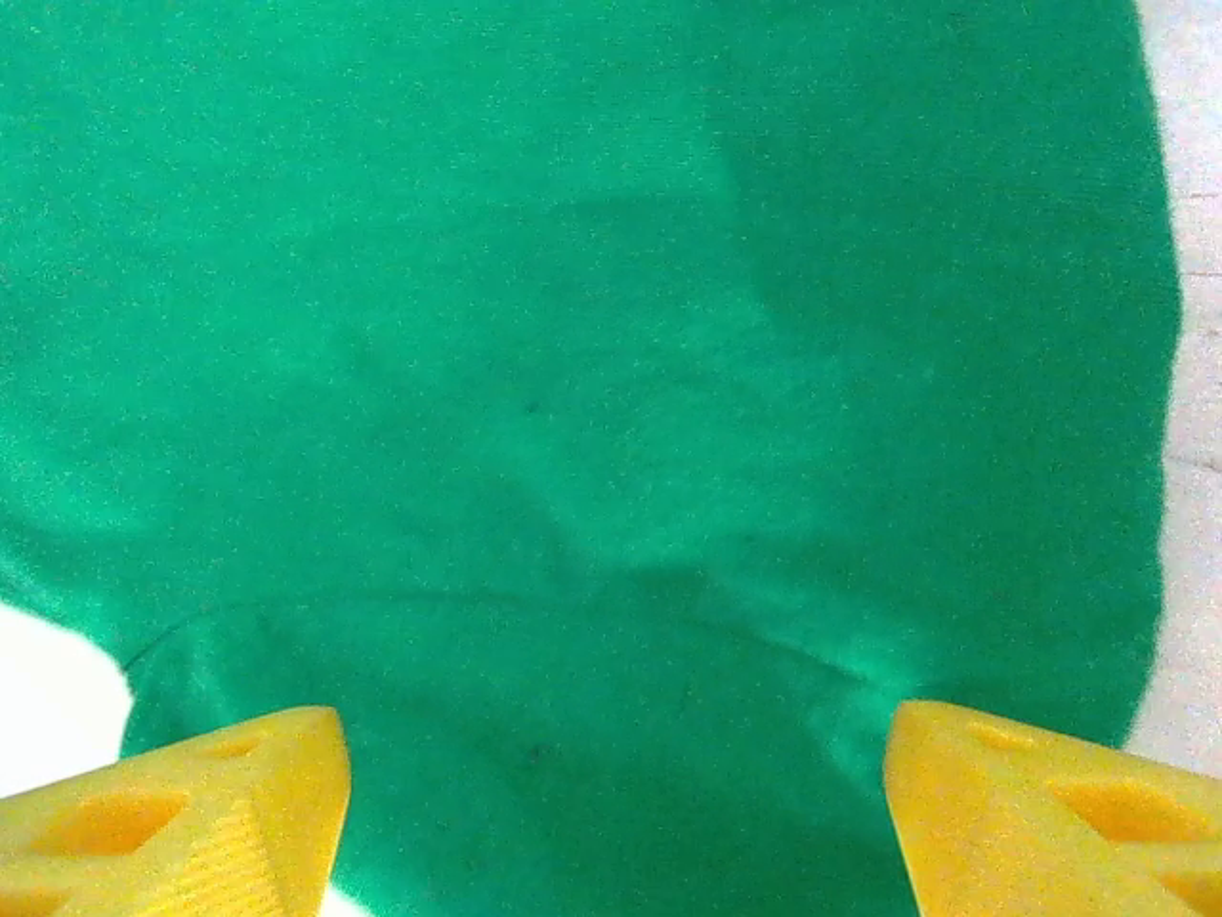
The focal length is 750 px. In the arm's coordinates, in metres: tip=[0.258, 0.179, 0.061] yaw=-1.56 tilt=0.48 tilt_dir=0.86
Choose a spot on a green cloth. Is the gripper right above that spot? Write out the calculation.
Green cloth: at (604, 396)
Going straight down, the gripper lands at: (705, 618)
Gap right in the image ≈ -0.019 m
Gap up in the image ≈ 0.040 m
Image right, in the arm's axes = (cos(yaw), sin(yaw)) = (cos(-1.56), sin(-1.56)) = (0.011, -1.000)
Image up, in the arm's axes = (-sin(yaw), cos(yaw)) = (1.000, 0.011)
Move = gap right * image right + gap up * image up = -0.019 * (0.011, -1.000) + 0.040 * (1.000, 0.011) = (0.040, 0.019) m
Target = tip + move = (0.258, 0.179) + (0.040, 0.019) = (0.298, 0.198) m
Distance to move = sqrt(0.040^2 + 0.019^2) = 0.044 m
Lined up (within 0.02 m)? 0.044 >= 0.02, so no
